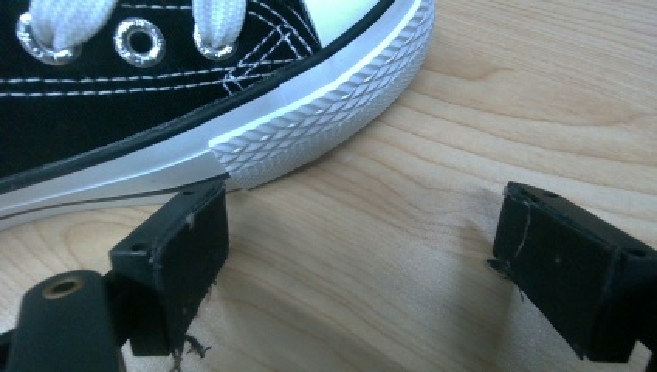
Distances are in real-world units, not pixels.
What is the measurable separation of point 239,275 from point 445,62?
0.11 metres

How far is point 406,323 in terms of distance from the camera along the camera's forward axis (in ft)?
0.31

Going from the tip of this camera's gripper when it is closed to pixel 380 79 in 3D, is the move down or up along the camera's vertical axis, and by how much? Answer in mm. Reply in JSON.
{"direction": "up", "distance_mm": 36}

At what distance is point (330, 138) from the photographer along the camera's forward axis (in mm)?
101

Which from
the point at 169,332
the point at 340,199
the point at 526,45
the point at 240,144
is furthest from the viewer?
the point at 526,45

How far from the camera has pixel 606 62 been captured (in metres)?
0.14

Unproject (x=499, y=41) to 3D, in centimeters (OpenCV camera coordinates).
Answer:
(7.4, -6.2, 14.4)

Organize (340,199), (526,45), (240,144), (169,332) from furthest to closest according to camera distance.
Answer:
(526,45) → (340,199) → (240,144) → (169,332)

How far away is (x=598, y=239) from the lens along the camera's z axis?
0.06 metres

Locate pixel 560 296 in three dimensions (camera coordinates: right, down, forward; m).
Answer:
(0.050, 0.024, 0.071)

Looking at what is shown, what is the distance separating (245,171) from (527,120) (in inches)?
4.09

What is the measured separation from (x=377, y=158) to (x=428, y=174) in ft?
0.06

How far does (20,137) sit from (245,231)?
2.33 inches

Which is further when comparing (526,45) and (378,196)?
(526,45)

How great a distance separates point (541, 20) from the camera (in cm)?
15.0

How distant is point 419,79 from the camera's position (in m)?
0.13

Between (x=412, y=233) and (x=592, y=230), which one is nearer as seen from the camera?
(x=592, y=230)

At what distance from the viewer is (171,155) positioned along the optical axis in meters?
0.09

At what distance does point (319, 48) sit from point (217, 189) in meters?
0.04

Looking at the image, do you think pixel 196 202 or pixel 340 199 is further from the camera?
pixel 340 199

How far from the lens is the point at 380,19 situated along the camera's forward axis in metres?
0.09

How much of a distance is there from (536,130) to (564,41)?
5.4 cm

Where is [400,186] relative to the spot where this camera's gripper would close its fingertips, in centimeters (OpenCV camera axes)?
(1.5, -0.6, 0.0)

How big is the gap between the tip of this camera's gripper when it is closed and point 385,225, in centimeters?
1.3

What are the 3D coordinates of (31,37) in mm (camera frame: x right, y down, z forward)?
(-62, -31, 70)

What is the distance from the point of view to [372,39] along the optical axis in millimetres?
89

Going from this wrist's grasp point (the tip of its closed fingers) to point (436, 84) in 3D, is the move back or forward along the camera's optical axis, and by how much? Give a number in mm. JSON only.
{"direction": "forward", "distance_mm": 21}
